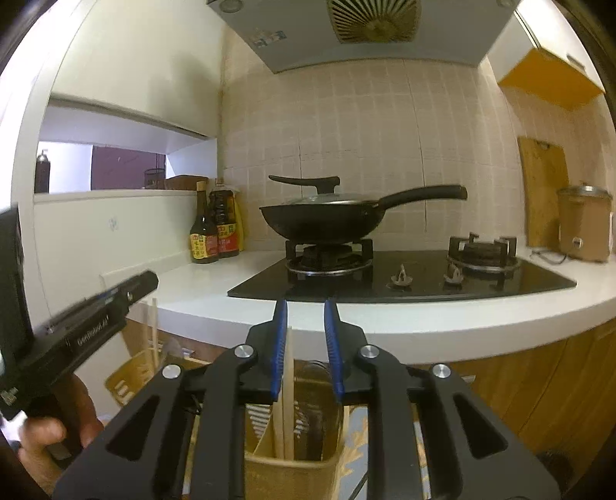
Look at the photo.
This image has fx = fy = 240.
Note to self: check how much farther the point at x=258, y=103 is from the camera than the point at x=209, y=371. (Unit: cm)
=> The point at x=258, y=103 is more remote from the camera than the point at x=209, y=371 by 79.0 centimetres.
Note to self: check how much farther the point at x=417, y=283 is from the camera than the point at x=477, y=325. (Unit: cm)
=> The point at x=417, y=283 is more remote from the camera than the point at x=477, y=325 by 16.4 centimetres.
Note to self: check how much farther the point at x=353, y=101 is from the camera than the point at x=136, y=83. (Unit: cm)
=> The point at x=353, y=101 is more remote from the camera than the point at x=136, y=83 by 31.7 centimetres.
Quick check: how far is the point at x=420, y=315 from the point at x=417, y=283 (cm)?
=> Measured point to point, the point at x=420, y=315 and the point at x=417, y=283 are 11.8 centimetres apart.
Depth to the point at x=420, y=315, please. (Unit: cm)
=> The camera sees the point at x=420, y=315 at a depth of 29.6 centimetres.
